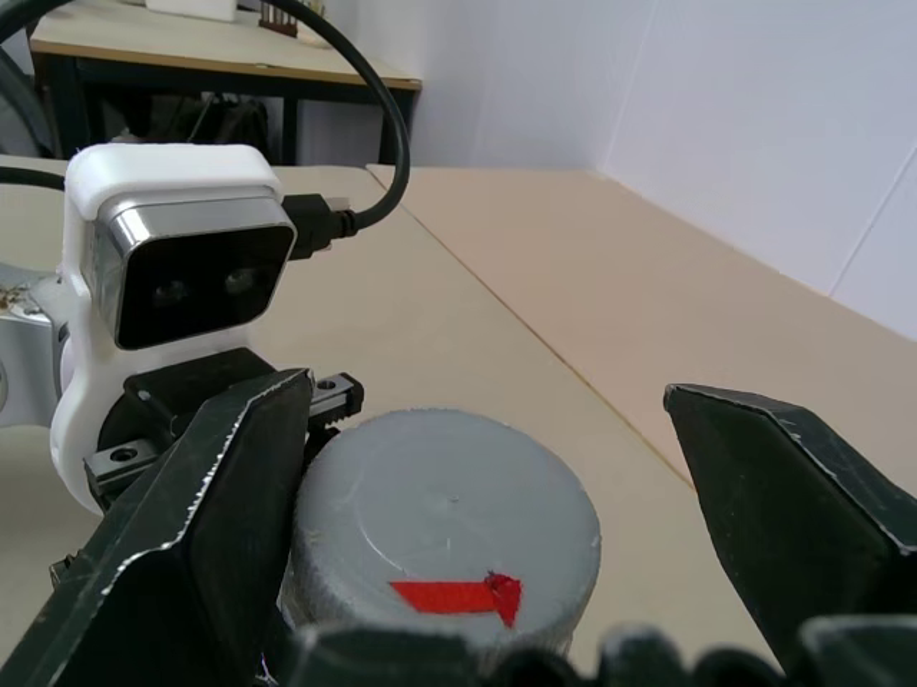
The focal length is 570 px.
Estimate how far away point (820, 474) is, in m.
0.065
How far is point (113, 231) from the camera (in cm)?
11.7
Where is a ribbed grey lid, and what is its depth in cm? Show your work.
Pixel: (452, 530)
Edge pixels: (297, 506), (601, 548)
Size in pixels = sqrt((601 - 297)**2 + (548 - 506)**2) = 307 px
True size ~ 4.3 cm
Depth = focal length * true size / size in pixels = 570 * 4.3 / 307 = 8.0 cm
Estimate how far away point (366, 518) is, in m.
0.077
